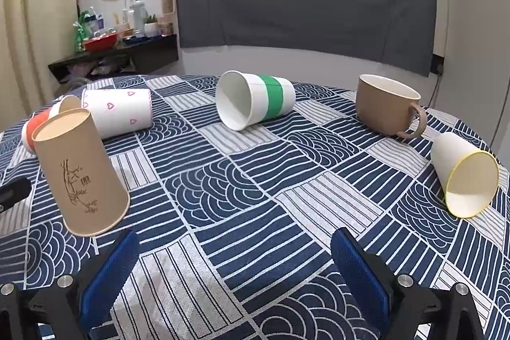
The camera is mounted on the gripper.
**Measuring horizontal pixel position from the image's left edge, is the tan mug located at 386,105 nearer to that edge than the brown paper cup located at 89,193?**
No

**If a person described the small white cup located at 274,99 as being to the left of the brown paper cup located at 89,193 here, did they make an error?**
Yes

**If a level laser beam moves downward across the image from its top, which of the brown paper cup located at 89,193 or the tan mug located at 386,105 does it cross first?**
The tan mug

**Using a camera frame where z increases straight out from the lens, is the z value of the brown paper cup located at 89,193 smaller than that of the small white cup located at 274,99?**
Yes

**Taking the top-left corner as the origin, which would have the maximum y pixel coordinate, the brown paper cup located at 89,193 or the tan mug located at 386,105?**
The brown paper cup

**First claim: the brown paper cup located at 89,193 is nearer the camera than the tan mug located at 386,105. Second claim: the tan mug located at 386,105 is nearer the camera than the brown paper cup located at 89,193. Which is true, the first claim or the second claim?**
The first claim

